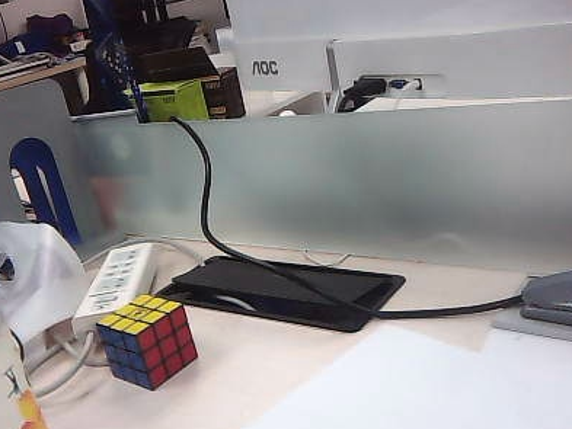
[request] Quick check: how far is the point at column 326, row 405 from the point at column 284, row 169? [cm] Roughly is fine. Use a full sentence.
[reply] The distance of the point at column 326, row 405 from the point at column 284, row 169 is about 33 centimeters.
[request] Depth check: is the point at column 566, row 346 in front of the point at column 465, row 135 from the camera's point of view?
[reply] yep
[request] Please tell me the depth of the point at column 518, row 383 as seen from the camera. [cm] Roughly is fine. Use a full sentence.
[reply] From where the picture was taken, the point at column 518, row 383 is about 49 centimeters away.
